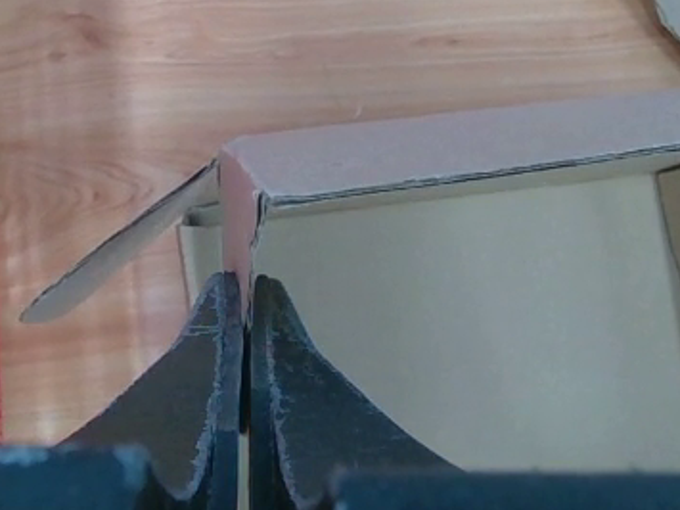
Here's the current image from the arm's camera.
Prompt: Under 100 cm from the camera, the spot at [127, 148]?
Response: yes

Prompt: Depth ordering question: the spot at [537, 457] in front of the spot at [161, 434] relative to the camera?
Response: no

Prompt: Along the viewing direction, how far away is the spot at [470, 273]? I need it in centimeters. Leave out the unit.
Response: 42.3

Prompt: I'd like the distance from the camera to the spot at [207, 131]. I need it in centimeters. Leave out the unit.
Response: 41.2

